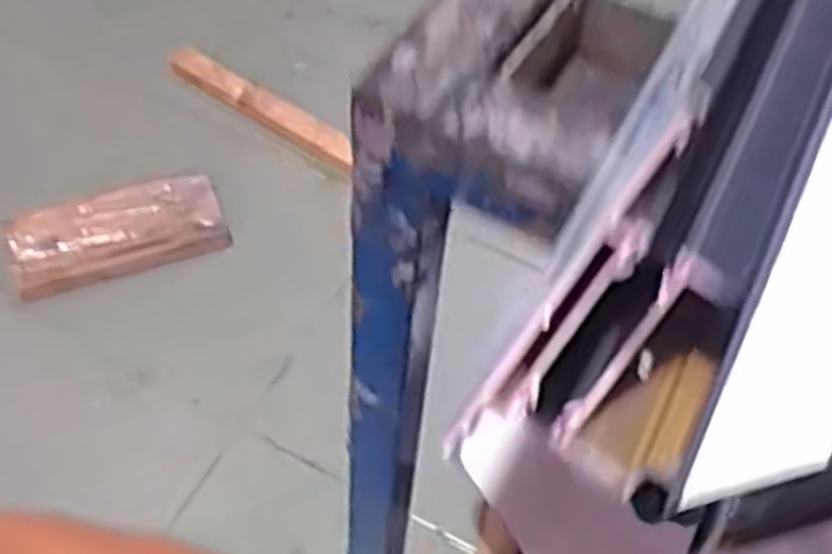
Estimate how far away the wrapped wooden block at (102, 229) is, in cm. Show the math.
Edges: (8, 263), (221, 206)
True size ≈ 29.6 cm
Size in pixels = √((221 − 8)² + (263 − 206)²) = 220 px
Focal length ≈ 1040 px
Distance from the camera = focal length × true size ÷ size in pixels = 1040 × 29.6 ÷ 220 = 139.9 cm
